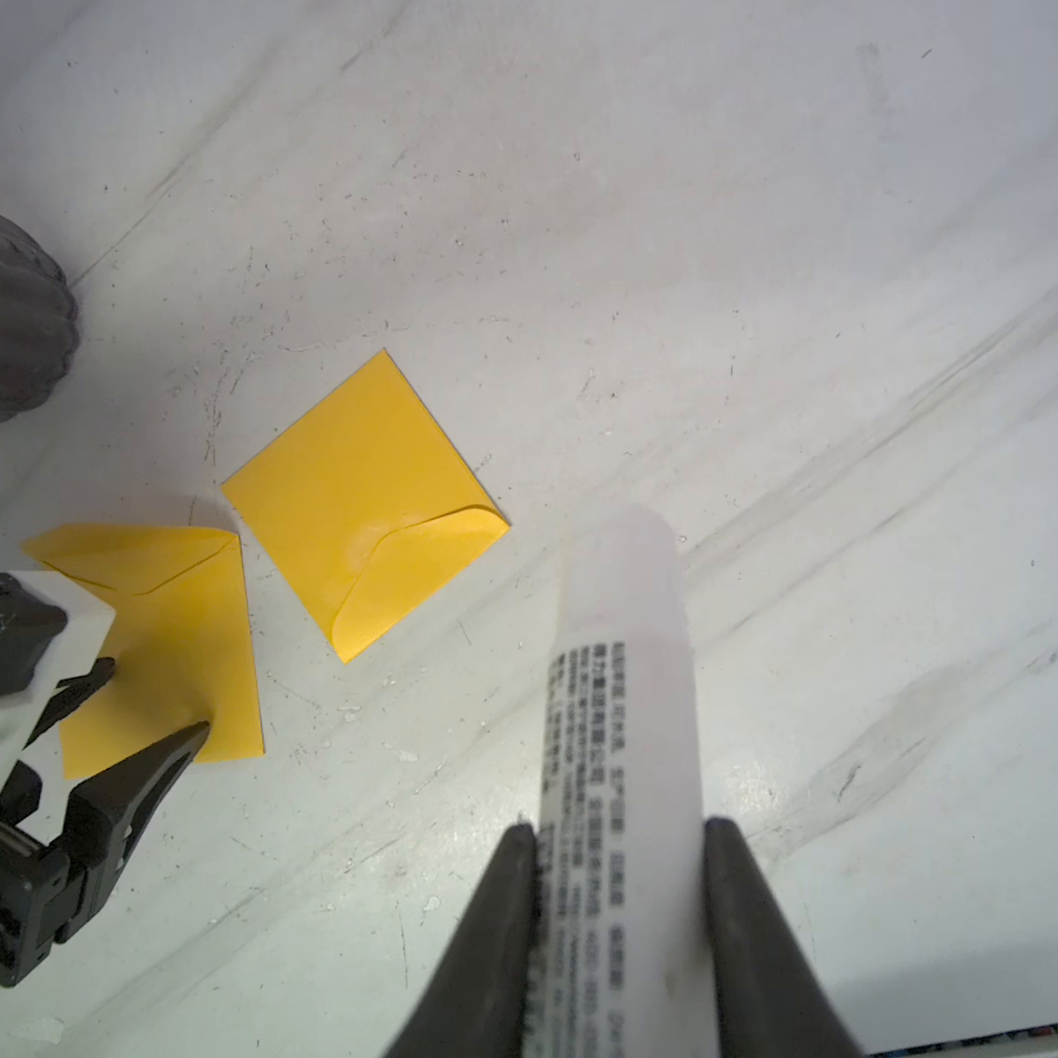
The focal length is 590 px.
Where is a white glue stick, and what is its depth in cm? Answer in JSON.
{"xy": [622, 957], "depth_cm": 7.0}
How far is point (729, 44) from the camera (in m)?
0.303
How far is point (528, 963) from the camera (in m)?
0.072
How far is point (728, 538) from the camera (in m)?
0.306
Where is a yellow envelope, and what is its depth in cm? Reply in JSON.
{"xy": [369, 512], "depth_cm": 31.1}
